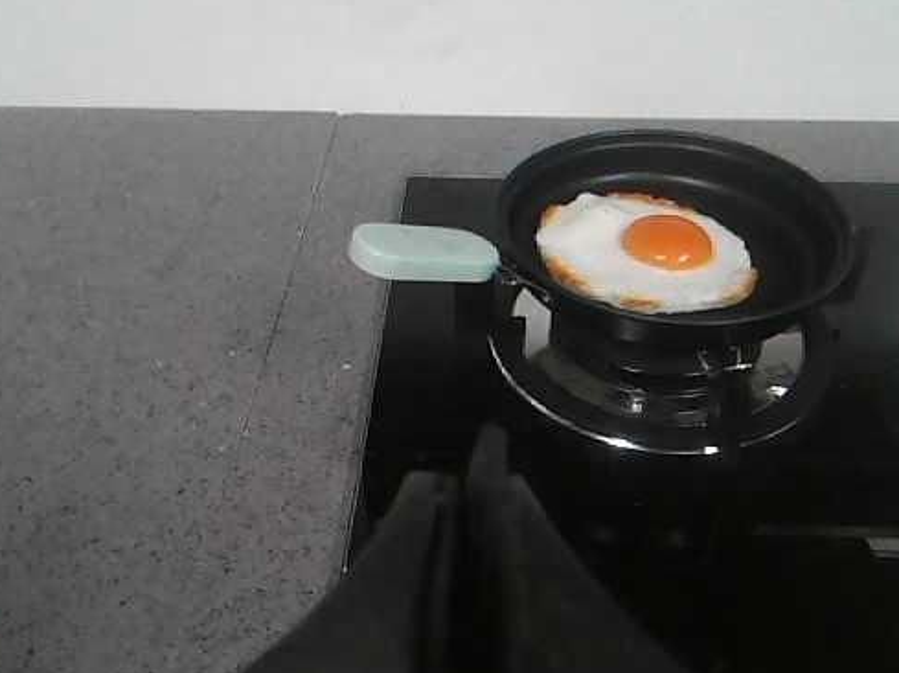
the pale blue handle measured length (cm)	6.3
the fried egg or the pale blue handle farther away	fried egg
